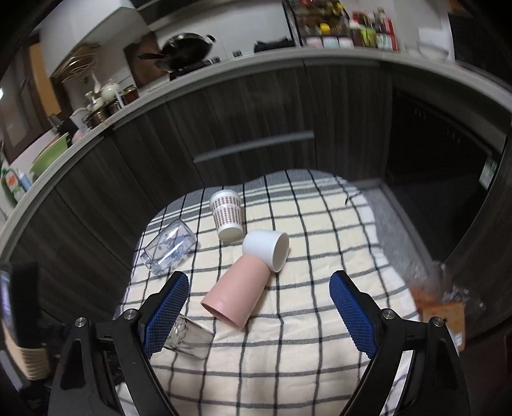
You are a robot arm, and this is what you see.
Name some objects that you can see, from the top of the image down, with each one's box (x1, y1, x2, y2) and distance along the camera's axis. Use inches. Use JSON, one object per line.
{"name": "checkered tablecloth", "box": [118, 170, 417, 416], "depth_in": 9.2}
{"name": "white cup", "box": [209, 190, 244, 242], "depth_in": 16.0}
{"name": "patterned paper cup", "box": [213, 205, 244, 242], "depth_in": 15.2}
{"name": "clear drinking glass", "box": [140, 219, 197, 274], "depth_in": 14.8}
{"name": "white cup", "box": [242, 229, 289, 272], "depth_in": 11.9}
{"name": "pink cup", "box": [201, 255, 270, 329], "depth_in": 10.0}
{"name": "clear drinking glass", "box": [164, 314, 214, 360], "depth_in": 8.7}

